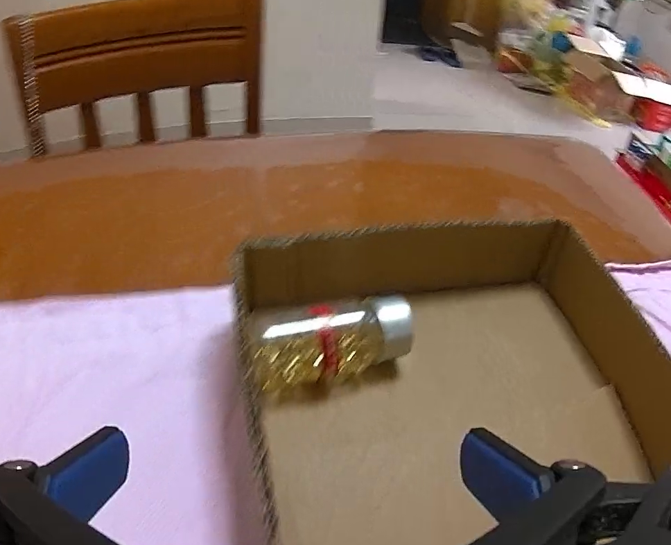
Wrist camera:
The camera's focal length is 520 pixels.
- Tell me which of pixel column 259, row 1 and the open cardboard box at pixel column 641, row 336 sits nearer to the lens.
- Of pixel column 259, row 1 and the open cardboard box at pixel column 641, row 336, nearest the camera position is the open cardboard box at pixel column 641, row 336.
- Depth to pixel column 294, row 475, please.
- Seen from the camera, pixel column 294, row 475 lies at a depth of 263 mm.
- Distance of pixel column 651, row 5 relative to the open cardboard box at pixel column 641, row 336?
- Going straight from the open cardboard box at pixel column 641, row 336 to pixel column 651, row 5 covers 5010 mm.
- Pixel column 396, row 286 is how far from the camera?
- Relative to the camera, pixel column 396, row 286 sits at a depth of 370 mm.
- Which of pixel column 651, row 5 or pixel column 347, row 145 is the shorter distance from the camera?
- Measured from the camera, the closer of pixel column 651, row 5 and pixel column 347, row 145 is pixel column 347, row 145.
